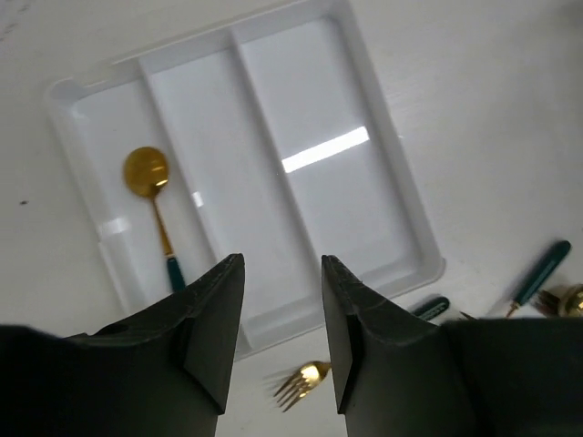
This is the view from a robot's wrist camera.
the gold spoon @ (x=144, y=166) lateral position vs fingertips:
Left 12.5cm.
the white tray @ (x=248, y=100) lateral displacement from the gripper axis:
Left 3.6cm.
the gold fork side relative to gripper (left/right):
Right.
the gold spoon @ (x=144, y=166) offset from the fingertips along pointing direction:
15.4cm.
